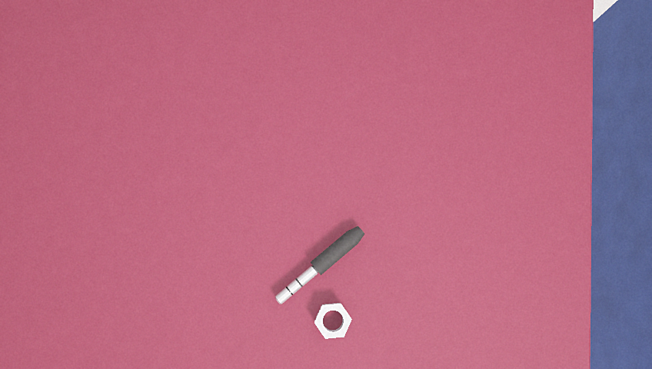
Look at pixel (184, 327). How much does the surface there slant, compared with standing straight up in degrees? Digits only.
90
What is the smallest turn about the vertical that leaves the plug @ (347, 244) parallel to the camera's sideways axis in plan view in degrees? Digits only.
40
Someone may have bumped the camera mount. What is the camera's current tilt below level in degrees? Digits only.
80
